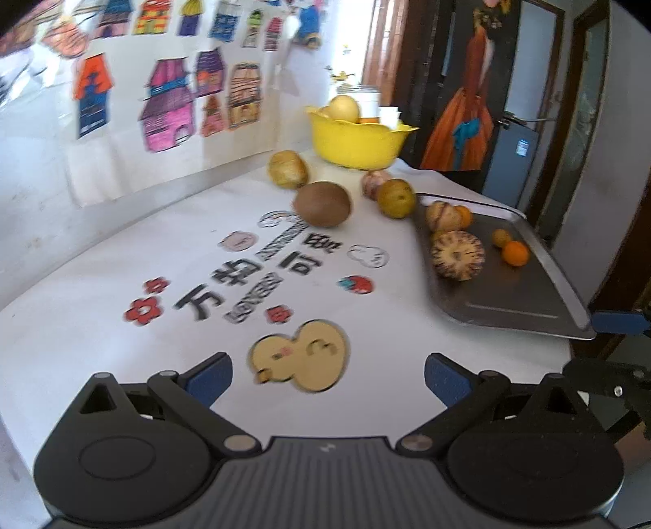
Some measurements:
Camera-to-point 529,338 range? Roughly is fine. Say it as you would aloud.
Two hundred twenty-nine millimetres
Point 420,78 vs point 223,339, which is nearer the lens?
Point 223,339
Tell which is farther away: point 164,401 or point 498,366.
Point 498,366
